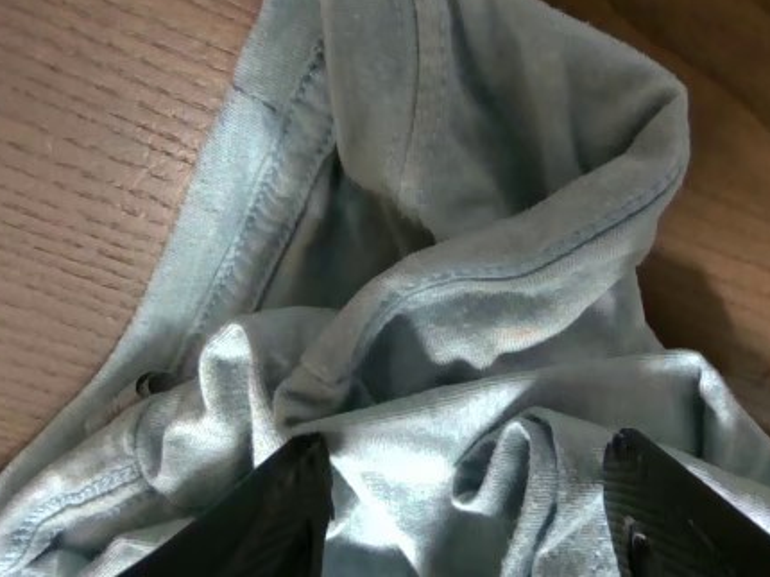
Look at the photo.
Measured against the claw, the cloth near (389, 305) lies left.
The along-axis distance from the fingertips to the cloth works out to 0.010 meters.
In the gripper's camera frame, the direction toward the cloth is up.
